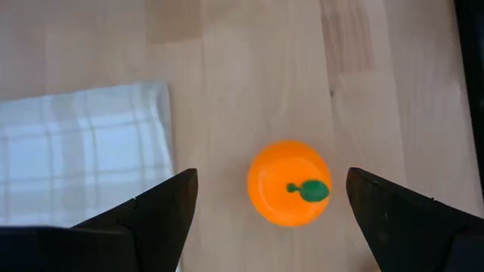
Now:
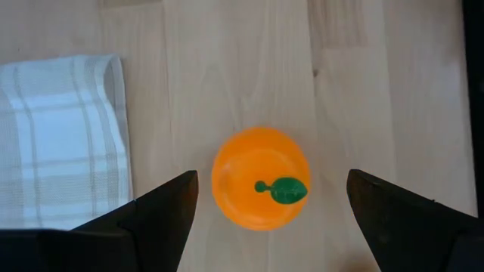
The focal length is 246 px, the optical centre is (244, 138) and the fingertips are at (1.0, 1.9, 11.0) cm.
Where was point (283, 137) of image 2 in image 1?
[307, 148]
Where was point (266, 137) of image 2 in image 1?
[293, 148]
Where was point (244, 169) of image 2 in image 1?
[277, 174]
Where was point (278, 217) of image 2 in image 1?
[306, 214]
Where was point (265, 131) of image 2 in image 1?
[292, 143]
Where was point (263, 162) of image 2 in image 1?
[292, 167]
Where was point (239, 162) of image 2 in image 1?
[272, 168]
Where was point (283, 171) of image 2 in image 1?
[309, 175]
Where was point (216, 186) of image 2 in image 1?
[252, 188]
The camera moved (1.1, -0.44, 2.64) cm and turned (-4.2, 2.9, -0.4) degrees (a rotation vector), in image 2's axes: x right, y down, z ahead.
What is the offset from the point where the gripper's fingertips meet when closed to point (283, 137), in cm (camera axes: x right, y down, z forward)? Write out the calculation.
Same point in image 1: (307, 148)
Lens distortion: small
Without the rotation = (307, 148) rotated by (4.2, -2.9, 0.4) degrees = (294, 130)
Shift in x = 294 - 283 = 11 px
Pixels from centre = 294 - 244 = 50 px
Depth = (focal length × move right - pixels from centre × move ahead) / shift = (246 × 1.1 - 50 × 2.64) / 11 = (270.6 - 132) / 11 = 138.6 / 11 = 12.6 cm
Right of the camera = (x - centre x) × depth / focal length = (283 - 244) × 12.6 / 246 = 2.0 cm
Down from the camera = (y - centre y) × depth / focal length = (137 - 138) × 12.6 / 246 = -0.1 cm
Offset = (right, down, depth) - fingertips = (2.0, -0.1, 12.6) - (1.0, 1.9, 11.0) = (1.0, -2.0, 1.6) cm
Between the fingers? no
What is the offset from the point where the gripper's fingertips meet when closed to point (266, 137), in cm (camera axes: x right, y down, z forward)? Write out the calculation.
Same point in image 1: (293, 148)
Lens distortion: small
Without the rotation = (293, 148) rotated by (4.2, -2.9, 0.4) degrees = (280, 130)
Shift in x = 280 - 266 = 14 px
Pixels from centre = 280 - 244 = 36 px
Depth = (focal length × move right - pixels from centre × move ahead) / shift = (246 × 1.1 - 36 × 2.64) / 14 = (270.6 - 95.04) / 14 = 175.56 / 14 = 12.5 cm
Right of the camera = (x - centre x) × depth / focal length = (266 - 244) × 12.5 / 246 = 1.1 cm
Down from the camera = (y - centre y) × depth / focal length = (137 - 138) × 12.5 / 246 = -0.1 cm
Offset = (right, down, depth) - fingertips = (1.1, -0.1, 12.5) - (1.0, 1.9, 11.0) = (0.1, -2.0, 1.5) cm
Between the fingers? no
